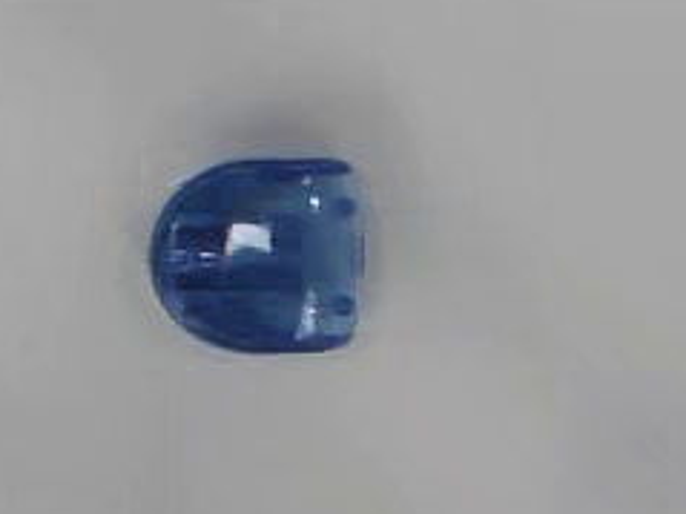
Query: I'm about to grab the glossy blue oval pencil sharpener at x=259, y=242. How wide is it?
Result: 1.6 inches
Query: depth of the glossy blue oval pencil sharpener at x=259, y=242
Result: 10.2 inches
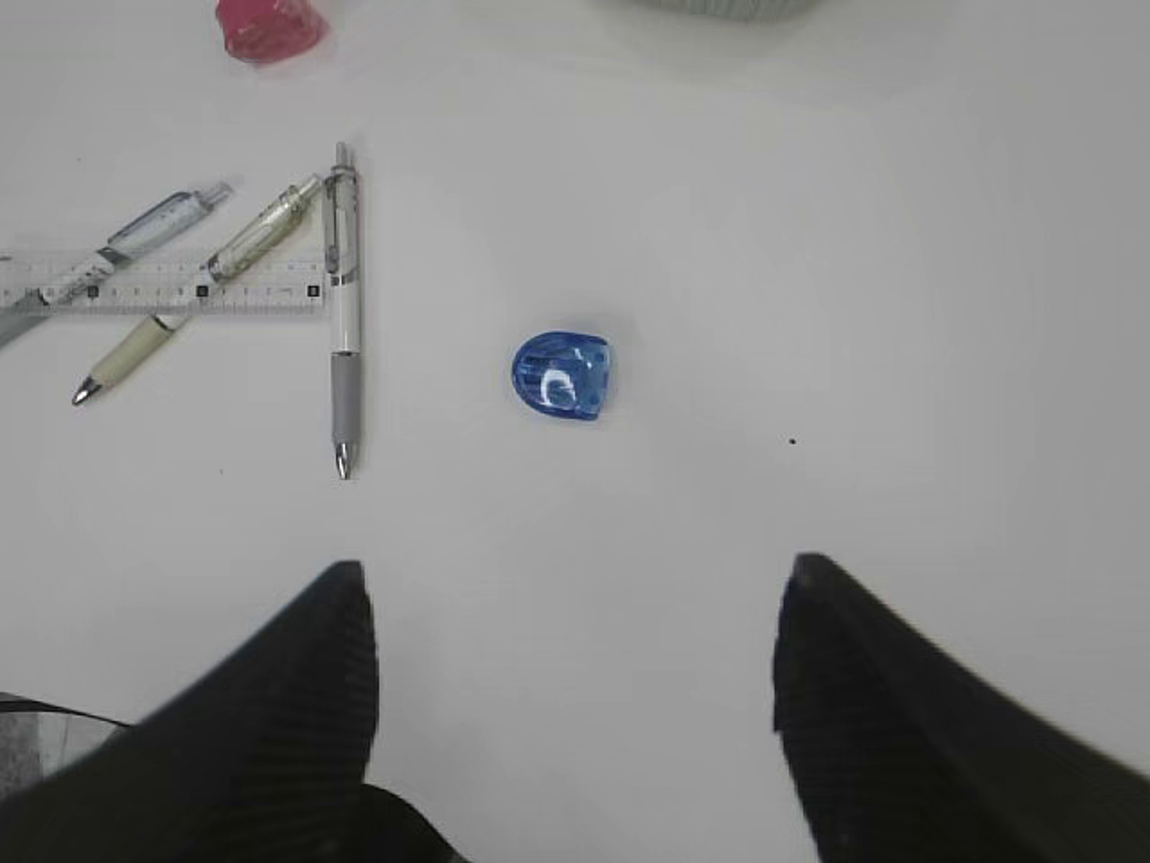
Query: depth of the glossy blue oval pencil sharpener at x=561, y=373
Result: 14.6 inches
